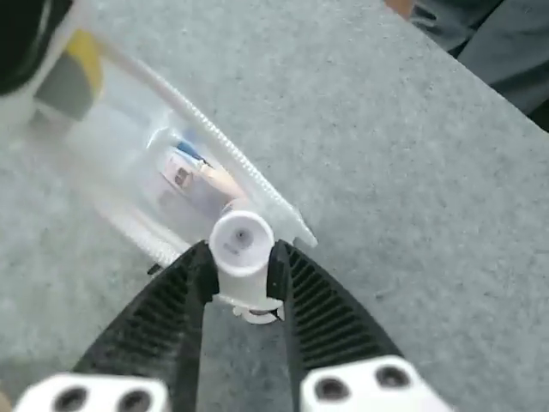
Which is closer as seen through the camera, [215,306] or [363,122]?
[215,306]

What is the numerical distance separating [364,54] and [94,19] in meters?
0.269

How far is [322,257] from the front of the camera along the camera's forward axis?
0.306 meters

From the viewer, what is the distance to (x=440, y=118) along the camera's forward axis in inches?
15.28

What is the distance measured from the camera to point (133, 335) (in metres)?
0.091

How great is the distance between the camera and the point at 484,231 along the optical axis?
0.339 m

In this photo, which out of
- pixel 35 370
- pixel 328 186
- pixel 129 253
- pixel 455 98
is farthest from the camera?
pixel 455 98

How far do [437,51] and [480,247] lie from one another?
0.226 m

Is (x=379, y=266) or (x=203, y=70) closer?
(x=379, y=266)

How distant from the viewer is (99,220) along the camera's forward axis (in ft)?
0.958

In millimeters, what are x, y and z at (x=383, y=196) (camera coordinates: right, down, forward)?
(99, -5, 339)

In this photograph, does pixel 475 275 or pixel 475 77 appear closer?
pixel 475 275

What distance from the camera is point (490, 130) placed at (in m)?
0.390

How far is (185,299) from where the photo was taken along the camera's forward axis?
10.4cm

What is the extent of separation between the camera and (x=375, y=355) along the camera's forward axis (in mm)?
87

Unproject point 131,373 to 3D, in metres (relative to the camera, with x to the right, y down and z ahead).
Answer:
(-0.028, 0.035, 0.080)

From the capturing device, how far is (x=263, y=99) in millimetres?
365

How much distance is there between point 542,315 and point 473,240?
7.7cm

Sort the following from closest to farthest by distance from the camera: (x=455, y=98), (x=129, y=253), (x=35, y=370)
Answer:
(x=35, y=370)
(x=129, y=253)
(x=455, y=98)

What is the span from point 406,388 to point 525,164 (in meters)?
0.382

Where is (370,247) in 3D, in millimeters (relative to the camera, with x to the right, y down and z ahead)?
(81, 37, 316)

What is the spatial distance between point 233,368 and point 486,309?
0.663ft

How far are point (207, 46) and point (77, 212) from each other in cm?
20.0
